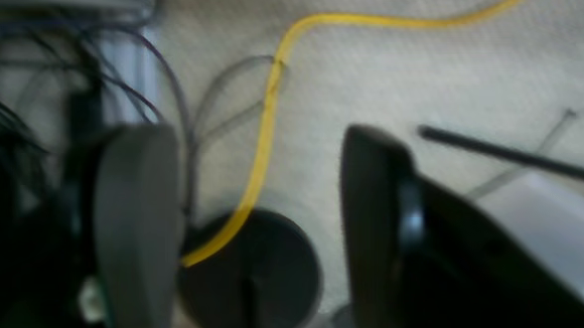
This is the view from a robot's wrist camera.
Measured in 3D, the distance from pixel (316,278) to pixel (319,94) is 27.7 cm.
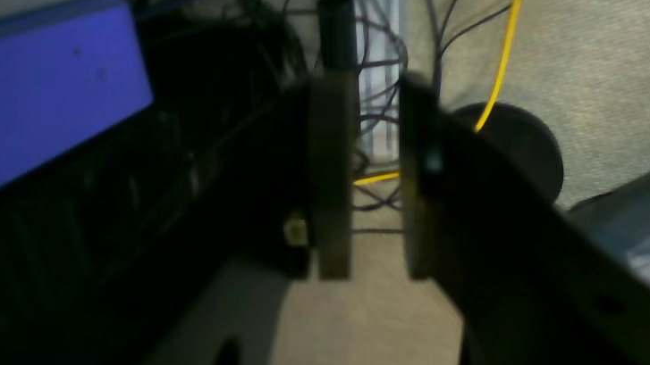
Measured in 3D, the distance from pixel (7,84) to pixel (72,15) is 3.2 cm.
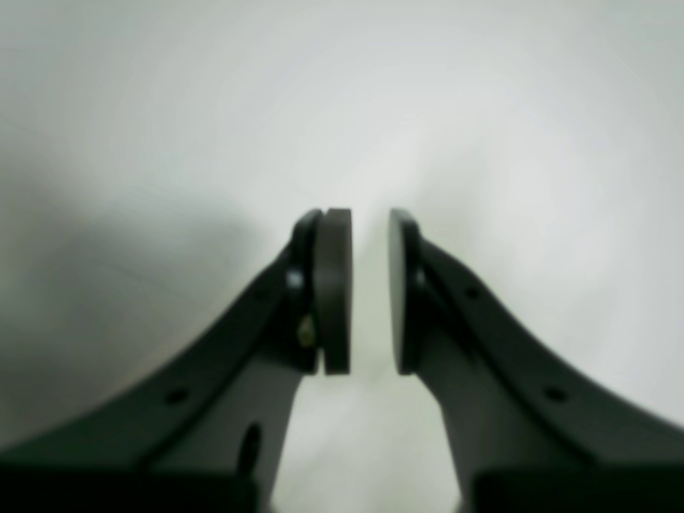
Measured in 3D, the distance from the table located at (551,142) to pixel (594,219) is 6.8 cm.
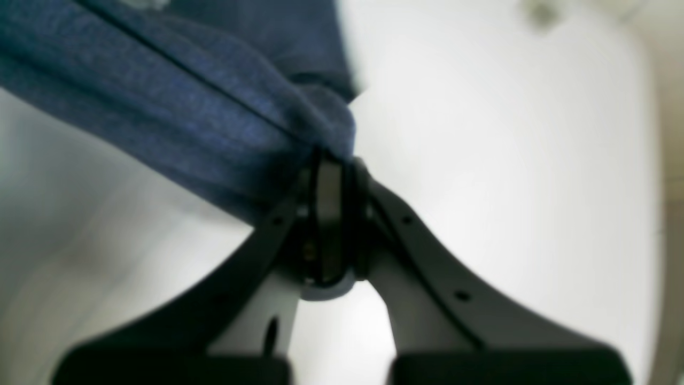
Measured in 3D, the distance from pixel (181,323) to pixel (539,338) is 6.2 cm.
